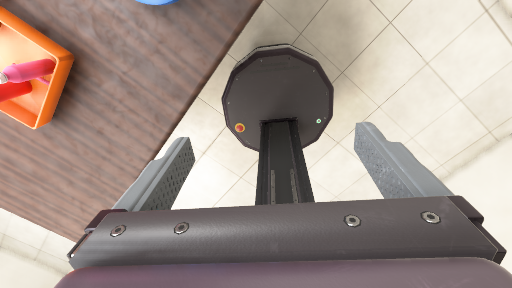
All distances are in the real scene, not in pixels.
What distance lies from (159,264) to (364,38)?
135.5cm

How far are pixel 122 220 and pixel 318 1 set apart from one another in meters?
1.279

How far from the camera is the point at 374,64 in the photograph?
1.223 metres

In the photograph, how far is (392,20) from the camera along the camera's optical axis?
1.125m

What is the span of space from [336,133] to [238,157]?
625 millimetres

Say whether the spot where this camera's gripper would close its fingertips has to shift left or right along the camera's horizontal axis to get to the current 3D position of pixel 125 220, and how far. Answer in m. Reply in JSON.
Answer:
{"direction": "left", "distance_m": 0.053}

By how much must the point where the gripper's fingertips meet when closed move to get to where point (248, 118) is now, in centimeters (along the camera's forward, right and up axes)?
(95.8, -4.6, 11.9)

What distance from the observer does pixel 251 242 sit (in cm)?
6.5

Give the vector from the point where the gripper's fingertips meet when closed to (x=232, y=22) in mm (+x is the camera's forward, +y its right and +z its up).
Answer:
(337, -60, 255)

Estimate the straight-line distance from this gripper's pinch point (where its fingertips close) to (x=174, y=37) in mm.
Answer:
466

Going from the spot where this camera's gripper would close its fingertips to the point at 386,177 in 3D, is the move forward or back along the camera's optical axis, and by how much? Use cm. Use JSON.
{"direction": "back", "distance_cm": 5.2}

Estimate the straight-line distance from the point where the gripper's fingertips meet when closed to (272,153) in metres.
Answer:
0.701

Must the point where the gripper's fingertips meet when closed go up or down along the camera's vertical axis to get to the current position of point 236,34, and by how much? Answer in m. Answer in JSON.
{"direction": "up", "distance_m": 0.237}

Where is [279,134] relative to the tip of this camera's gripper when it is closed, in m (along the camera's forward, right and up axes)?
(0.827, 0.088, 0.039)

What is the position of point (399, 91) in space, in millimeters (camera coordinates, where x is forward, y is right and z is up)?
(1282, 775, 284)

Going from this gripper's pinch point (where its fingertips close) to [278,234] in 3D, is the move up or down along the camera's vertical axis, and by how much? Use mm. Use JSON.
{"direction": "down", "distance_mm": 26}

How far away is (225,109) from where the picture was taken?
1107 mm

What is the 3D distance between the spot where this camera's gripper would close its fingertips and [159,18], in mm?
483

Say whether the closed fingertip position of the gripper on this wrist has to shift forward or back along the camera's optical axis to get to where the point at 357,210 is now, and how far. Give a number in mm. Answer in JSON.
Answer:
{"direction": "back", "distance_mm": 93}

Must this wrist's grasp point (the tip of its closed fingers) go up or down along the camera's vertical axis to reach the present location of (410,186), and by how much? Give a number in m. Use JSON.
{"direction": "down", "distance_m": 0.018}
